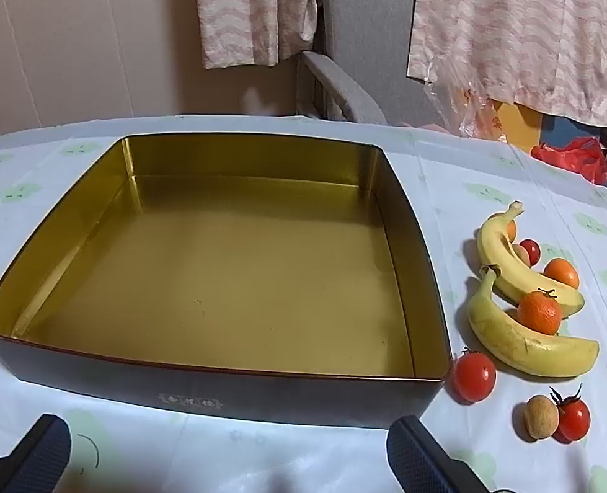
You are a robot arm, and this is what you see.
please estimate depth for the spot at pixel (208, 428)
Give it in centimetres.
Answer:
18.9 centimetres
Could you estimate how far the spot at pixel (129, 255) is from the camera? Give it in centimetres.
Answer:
29.4 centimetres
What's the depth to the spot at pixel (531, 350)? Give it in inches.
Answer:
8.8 inches
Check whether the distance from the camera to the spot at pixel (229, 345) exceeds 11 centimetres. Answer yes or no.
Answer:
Yes
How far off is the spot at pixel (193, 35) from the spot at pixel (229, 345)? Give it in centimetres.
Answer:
122.3 centimetres
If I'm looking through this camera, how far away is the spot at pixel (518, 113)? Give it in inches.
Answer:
42.2 inches
